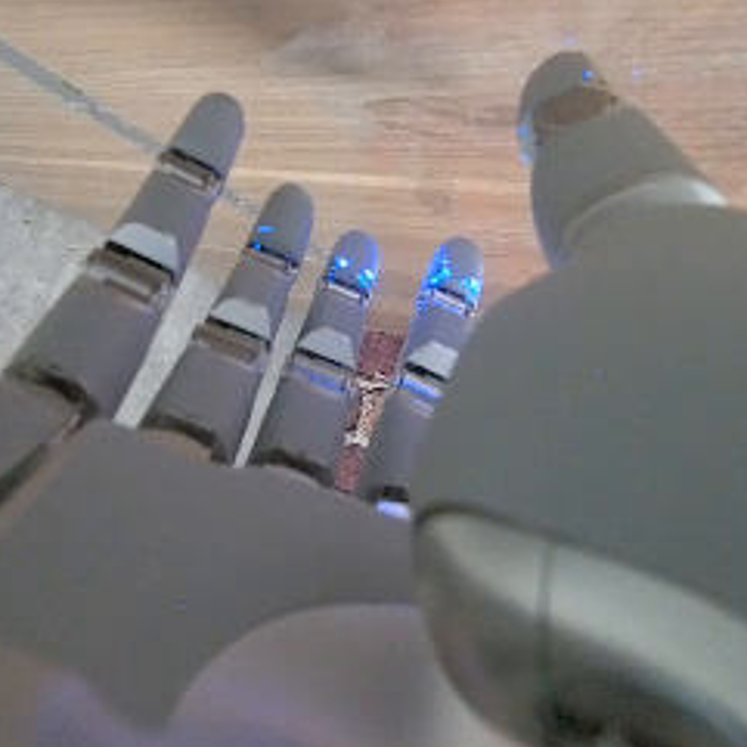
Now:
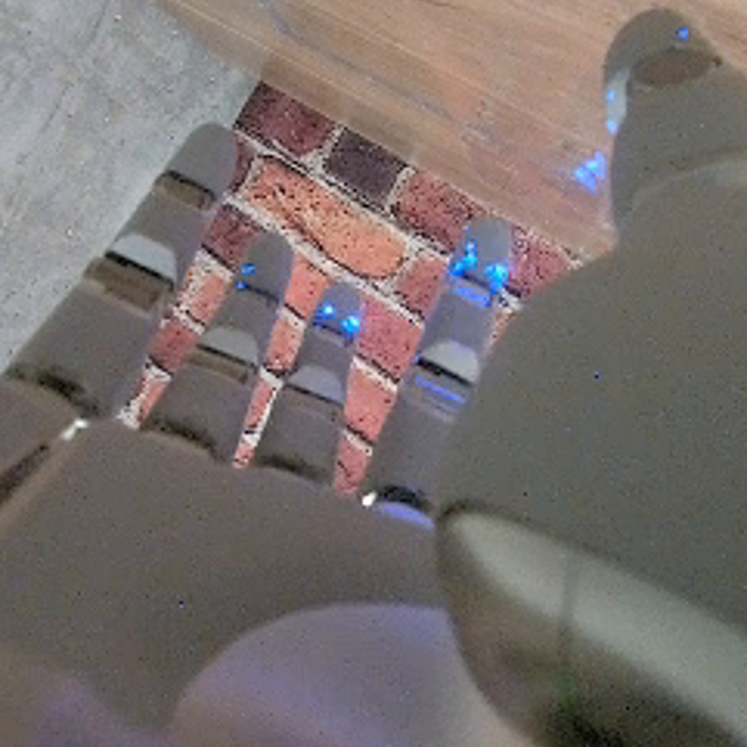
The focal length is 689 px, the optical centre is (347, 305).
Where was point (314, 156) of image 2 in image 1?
hidden
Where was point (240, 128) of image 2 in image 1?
hidden
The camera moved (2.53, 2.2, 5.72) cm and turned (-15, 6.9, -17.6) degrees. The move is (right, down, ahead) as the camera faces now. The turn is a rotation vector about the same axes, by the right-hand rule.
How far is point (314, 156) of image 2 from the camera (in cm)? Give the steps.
Same point in image 1: hidden, so can't triangulate
Depth ≈ 77.6 cm
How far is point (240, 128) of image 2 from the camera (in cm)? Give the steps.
Same point in image 1: hidden, so can't triangulate
Depth ≈ 80.2 cm
